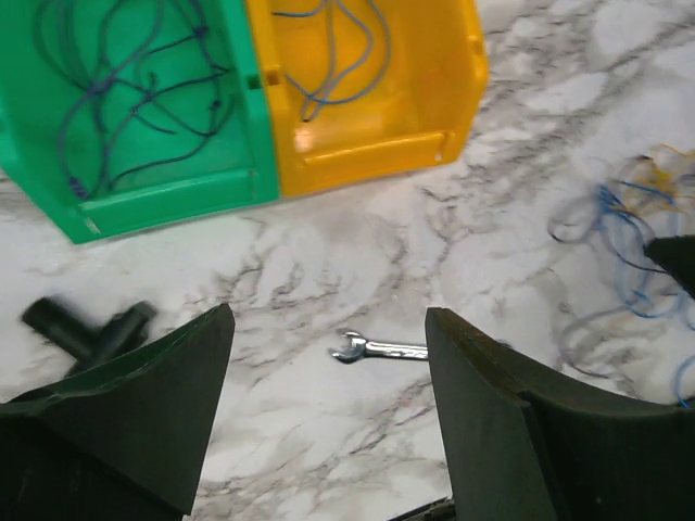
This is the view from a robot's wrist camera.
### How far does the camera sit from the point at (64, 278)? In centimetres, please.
Approx. 26.5 cm.

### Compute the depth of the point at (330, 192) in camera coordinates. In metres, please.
Approx. 0.296 m.

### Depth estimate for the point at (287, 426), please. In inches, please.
Approx. 12.1 in.

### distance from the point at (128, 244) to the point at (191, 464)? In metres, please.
Approx. 0.198 m.

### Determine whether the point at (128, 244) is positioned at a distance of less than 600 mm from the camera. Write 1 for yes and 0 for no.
1

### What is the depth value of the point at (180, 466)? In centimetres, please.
Approx. 10.6 cm.

